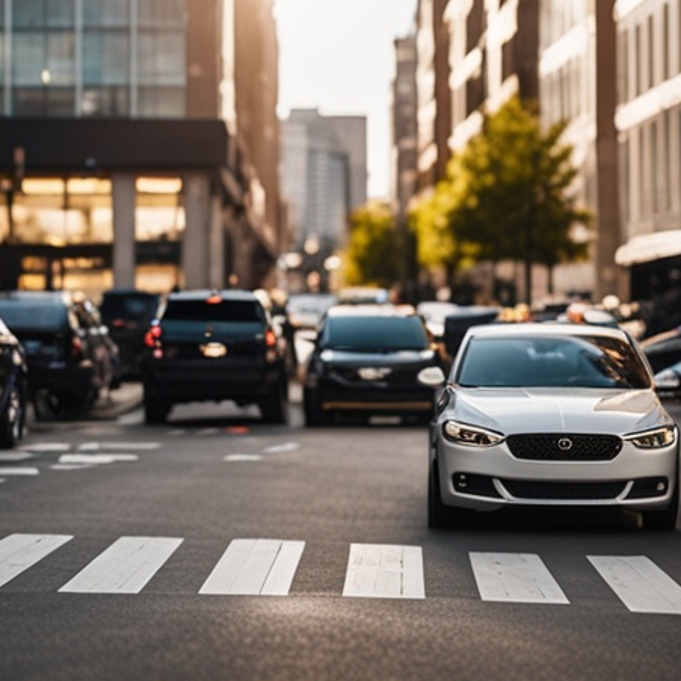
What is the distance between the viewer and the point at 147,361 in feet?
93.1

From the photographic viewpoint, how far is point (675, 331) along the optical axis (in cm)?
3517

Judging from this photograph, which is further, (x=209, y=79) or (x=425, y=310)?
(x=209, y=79)

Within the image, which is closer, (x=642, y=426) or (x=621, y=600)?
(x=621, y=600)

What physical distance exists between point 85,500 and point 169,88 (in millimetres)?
52980

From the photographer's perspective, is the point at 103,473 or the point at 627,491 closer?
the point at 627,491

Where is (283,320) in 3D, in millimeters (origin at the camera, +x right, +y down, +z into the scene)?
(-1049, -359, 37059)

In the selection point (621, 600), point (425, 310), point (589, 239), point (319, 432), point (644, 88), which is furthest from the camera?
point (589, 239)

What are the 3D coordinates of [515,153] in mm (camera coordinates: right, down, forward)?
(6228, -6658, 72120)

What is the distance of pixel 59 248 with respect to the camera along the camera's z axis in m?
68.0

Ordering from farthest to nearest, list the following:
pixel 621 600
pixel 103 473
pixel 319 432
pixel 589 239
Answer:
pixel 589 239, pixel 319 432, pixel 103 473, pixel 621 600

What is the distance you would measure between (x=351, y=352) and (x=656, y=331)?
14.1 metres

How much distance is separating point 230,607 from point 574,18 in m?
67.5

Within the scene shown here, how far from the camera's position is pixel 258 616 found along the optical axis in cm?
968

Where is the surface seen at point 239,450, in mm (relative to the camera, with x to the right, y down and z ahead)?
(-1133, 1234, 22720)

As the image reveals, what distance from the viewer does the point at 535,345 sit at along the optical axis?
1607 centimetres

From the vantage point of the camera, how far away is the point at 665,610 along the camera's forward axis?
10.3m

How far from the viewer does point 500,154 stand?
2854 inches

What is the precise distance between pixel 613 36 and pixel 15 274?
21.9m

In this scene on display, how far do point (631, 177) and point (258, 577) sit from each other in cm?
5422

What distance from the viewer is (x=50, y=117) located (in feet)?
221

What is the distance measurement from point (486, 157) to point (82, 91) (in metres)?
15.0

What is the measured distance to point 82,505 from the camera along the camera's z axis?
15804mm
